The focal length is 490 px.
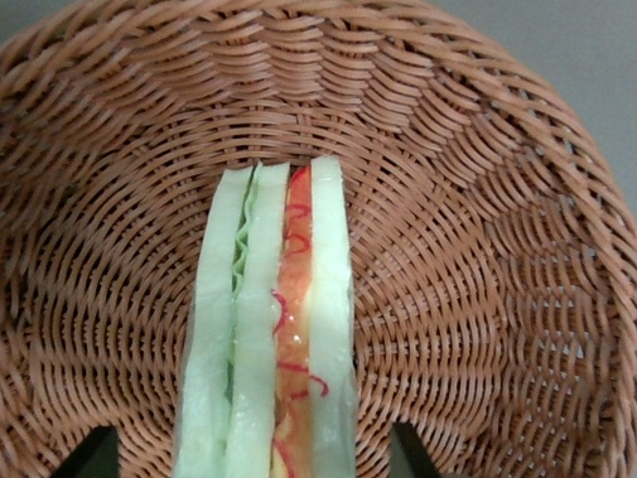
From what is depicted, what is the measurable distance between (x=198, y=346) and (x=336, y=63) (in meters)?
0.11

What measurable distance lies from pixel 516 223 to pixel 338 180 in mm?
78

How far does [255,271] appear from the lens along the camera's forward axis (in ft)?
0.50

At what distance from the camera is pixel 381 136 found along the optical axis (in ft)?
0.67

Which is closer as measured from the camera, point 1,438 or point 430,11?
point 430,11

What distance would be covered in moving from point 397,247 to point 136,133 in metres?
0.12

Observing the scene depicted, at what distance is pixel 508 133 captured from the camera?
0.560 feet

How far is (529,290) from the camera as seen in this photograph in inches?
8.22

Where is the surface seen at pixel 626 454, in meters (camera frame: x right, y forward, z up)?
(0.119, 0.187, -0.083)

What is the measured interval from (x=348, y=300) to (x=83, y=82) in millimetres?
116

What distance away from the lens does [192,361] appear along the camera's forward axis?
14.4cm

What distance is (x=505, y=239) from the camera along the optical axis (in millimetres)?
207

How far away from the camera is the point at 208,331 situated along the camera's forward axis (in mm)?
147

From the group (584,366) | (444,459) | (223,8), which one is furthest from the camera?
(444,459)

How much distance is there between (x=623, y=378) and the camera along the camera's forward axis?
0.590ft

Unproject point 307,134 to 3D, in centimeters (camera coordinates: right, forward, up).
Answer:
(-0.5, 20.2, 4.3)

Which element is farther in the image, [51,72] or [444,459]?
[444,459]

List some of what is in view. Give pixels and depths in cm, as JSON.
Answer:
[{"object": "sandwich", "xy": [275, 348], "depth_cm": 13.9}]
